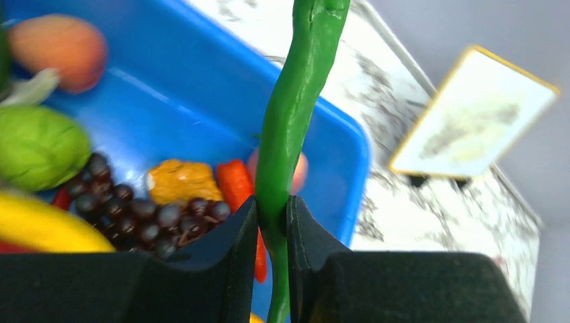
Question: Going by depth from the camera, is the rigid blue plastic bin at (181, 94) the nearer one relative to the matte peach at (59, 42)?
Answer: No.

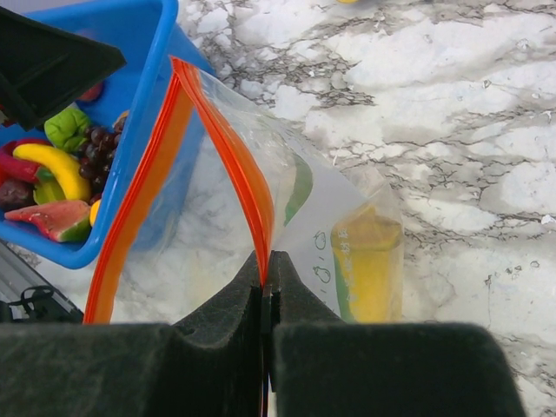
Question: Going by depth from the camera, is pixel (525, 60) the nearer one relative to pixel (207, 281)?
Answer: Yes.

